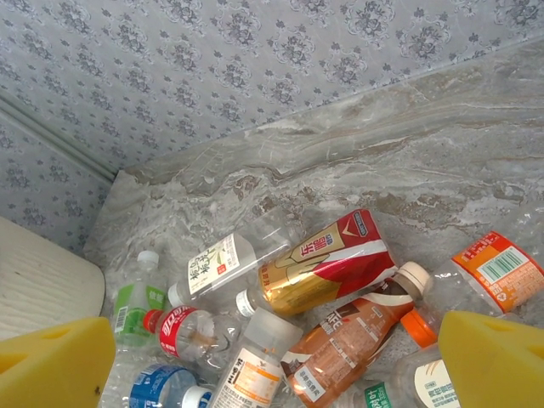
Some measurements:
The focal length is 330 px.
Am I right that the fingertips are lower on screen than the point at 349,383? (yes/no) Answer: No
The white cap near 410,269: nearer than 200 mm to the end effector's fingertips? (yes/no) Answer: No
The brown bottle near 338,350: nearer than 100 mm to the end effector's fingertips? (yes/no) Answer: No
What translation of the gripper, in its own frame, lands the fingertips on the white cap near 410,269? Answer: 132 mm right, then 120 mm down, then 191 mm forward
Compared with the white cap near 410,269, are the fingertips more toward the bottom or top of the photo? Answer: Bottom
